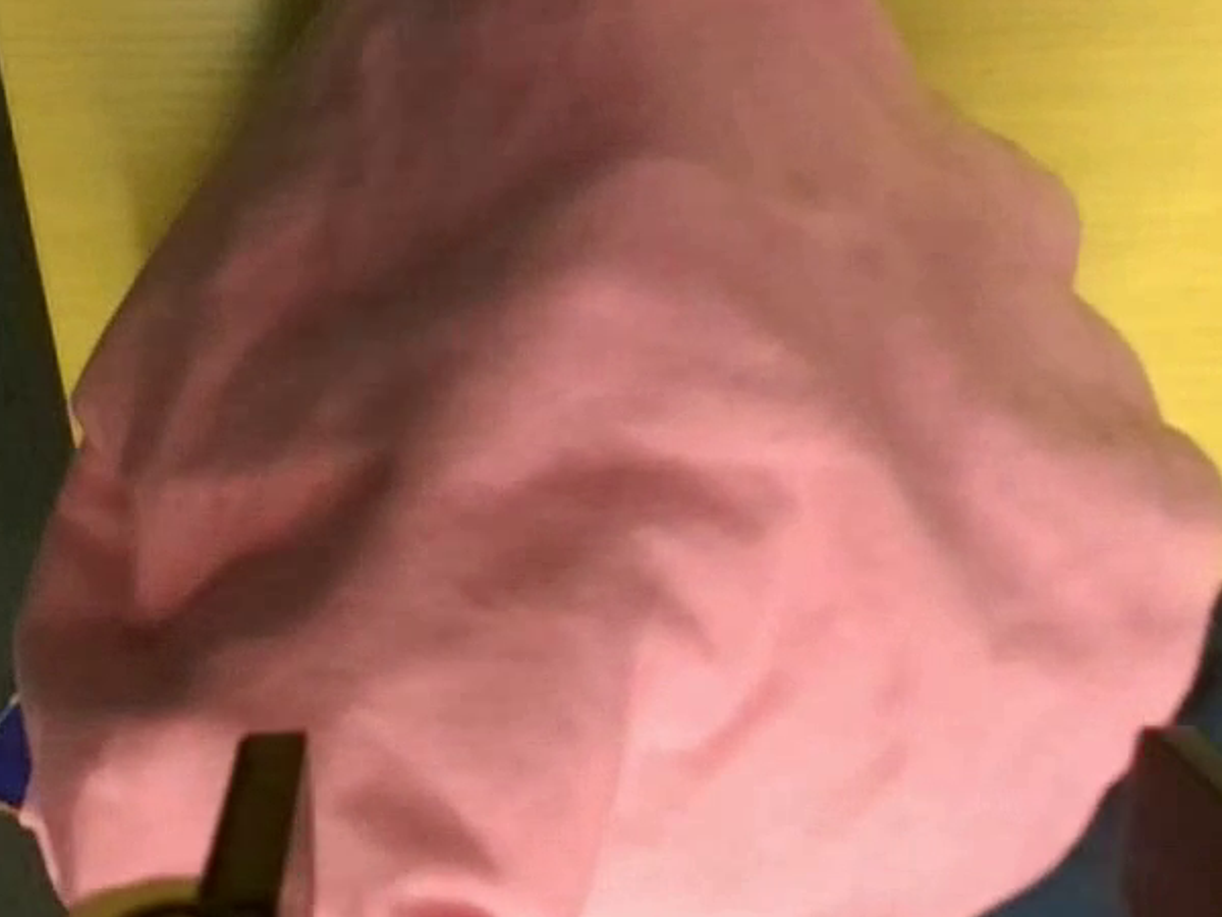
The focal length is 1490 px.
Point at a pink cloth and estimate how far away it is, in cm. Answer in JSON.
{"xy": [636, 488], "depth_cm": 22.1}
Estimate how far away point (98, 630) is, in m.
0.241
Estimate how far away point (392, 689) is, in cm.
21.7
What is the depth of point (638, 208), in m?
0.219
